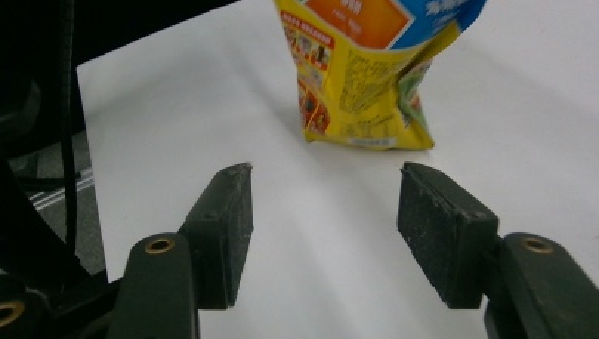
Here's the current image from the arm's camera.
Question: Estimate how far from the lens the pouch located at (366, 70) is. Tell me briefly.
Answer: The depth is 165 mm.

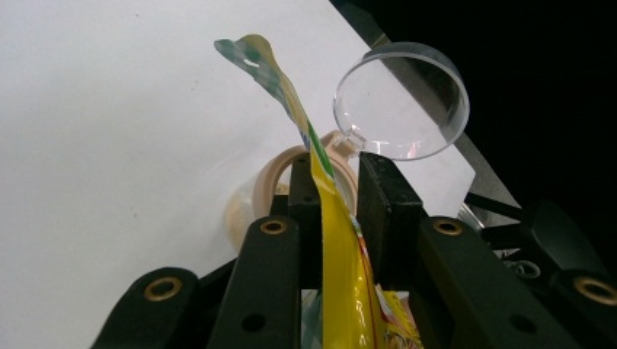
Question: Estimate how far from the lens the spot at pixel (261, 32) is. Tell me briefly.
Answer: The depth is 342 mm.

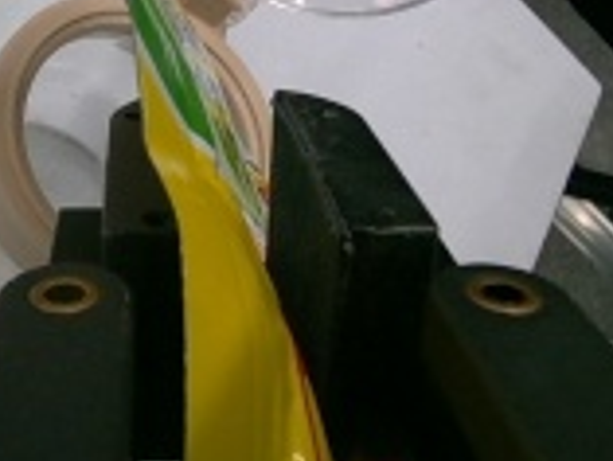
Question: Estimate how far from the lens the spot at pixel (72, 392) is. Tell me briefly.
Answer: The depth is 64 mm.

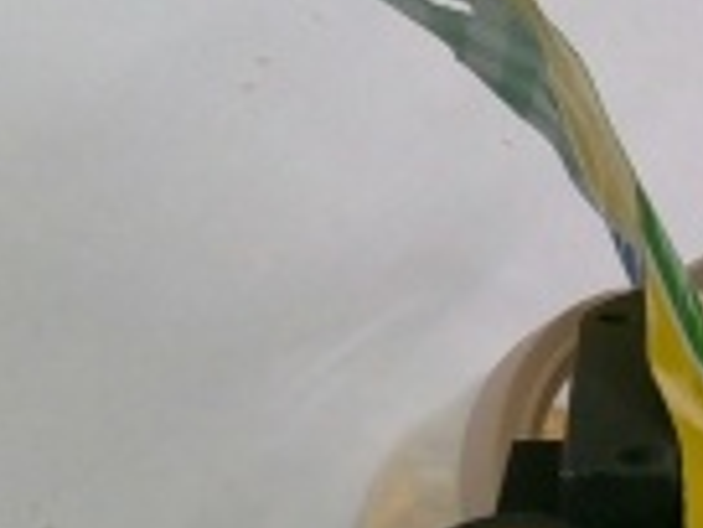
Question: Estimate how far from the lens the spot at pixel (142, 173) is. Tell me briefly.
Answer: The depth is 298 mm.

